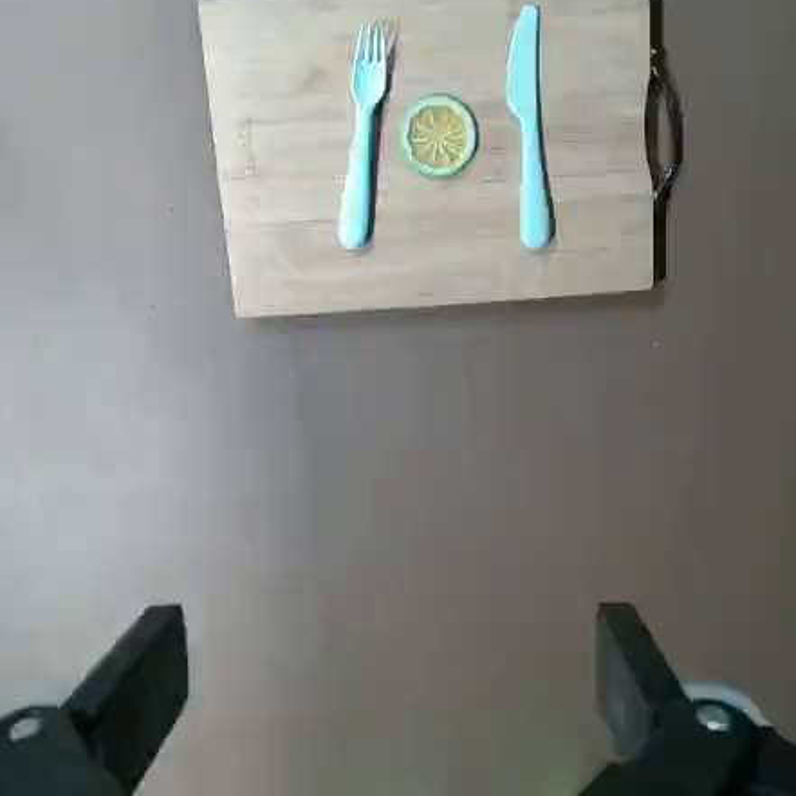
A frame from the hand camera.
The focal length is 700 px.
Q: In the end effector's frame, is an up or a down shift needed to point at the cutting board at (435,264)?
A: Up.
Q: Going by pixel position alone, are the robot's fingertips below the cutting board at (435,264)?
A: Yes.
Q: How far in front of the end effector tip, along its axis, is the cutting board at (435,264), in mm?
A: Approx. 409 mm.
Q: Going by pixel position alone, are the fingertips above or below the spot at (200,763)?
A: Above.
